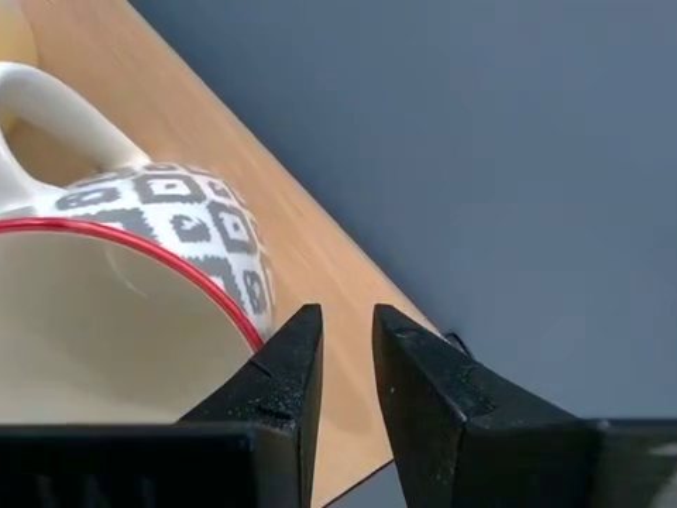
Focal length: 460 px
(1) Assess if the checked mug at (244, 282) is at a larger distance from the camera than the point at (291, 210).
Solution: No
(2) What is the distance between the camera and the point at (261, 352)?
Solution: 78 millimeters
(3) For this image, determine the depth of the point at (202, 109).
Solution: 187 millimeters
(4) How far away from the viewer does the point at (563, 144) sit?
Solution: 249 millimeters
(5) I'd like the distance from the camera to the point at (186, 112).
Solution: 187 millimeters
